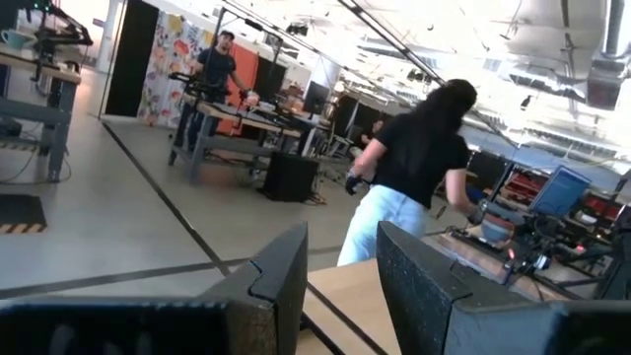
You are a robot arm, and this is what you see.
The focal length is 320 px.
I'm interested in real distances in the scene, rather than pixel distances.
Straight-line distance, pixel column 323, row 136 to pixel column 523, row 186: three hundred twenty-eight centimetres.
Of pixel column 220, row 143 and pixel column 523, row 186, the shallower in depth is pixel column 220, row 143.
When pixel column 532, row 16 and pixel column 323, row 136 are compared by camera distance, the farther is pixel column 323, row 136.
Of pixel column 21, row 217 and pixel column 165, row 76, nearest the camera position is pixel column 21, row 217.
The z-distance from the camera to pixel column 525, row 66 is five hundred five centimetres.
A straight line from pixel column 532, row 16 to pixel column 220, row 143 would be four hundred fifteen centimetres long.
